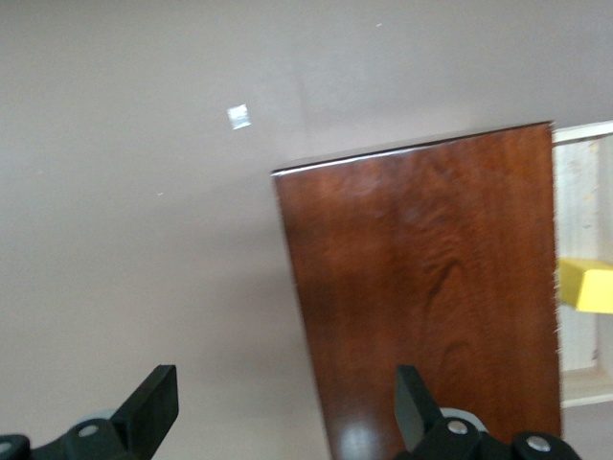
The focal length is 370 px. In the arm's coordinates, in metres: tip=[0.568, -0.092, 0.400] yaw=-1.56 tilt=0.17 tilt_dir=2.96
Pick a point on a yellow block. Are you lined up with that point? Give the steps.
Yellow block: at (586, 280)
Where the gripper would land: (305, 246)
Error right in the picture ≈ 0.303 m
Error up in the picture ≈ -0.054 m
Picture right, in the arm's axes = (cos(yaw), sin(yaw)) = (cos(-1.56), sin(-1.56)) = (0.011, -1.000)
Picture up, in the arm's axes = (-sin(yaw), cos(yaw)) = (1.000, 0.011)
Move = error right · picture right + error up · picture up = 0.303 · (0.011, -1.000) + (-0.054) · (1.000, 0.011) = (-0.051, -0.304) m
Target = tip + move = (0.568, -0.092) + (-0.051, -0.304) = (0.517, -0.396) m
Length of the move = √((-0.051)² + (-0.304)²) = 0.308 m
Lined up (within 0.02 m)? 0.308 ≥ 0.02, so no
